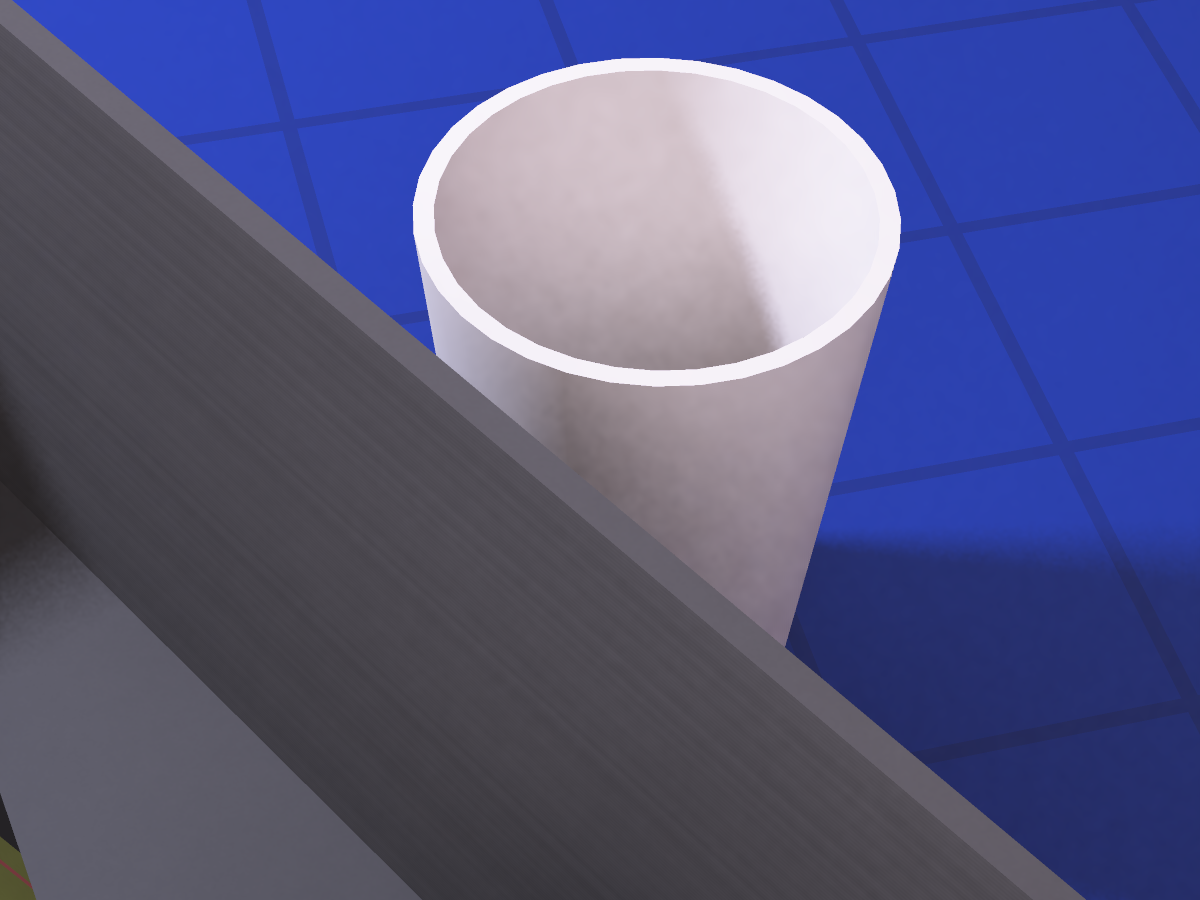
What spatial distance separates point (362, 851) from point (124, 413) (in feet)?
0.25

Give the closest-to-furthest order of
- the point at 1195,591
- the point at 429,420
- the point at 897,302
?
the point at 429,420 < the point at 1195,591 < the point at 897,302

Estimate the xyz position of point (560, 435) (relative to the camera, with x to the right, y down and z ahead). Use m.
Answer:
(-0.005, -0.002, 0.391)

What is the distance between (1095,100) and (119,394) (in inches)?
9.27

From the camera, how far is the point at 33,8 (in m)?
0.58

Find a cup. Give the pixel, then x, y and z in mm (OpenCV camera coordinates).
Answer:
(668, 275), at (11, -28, 448)

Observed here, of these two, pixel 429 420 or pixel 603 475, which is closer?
pixel 429 420

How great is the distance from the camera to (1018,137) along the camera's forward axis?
1.847 ft

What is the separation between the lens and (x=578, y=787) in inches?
14.47

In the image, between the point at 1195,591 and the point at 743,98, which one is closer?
the point at 743,98

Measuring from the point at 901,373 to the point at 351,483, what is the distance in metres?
0.17

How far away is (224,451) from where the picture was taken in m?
0.40

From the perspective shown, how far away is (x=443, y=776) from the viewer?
40.1 cm

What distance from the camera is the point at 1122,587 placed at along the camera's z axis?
0.48 m

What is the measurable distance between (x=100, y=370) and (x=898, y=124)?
201mm

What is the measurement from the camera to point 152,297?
39.6 centimetres

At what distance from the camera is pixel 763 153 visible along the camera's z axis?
427 millimetres

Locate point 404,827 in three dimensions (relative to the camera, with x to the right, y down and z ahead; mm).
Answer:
(-29, 57, 422)
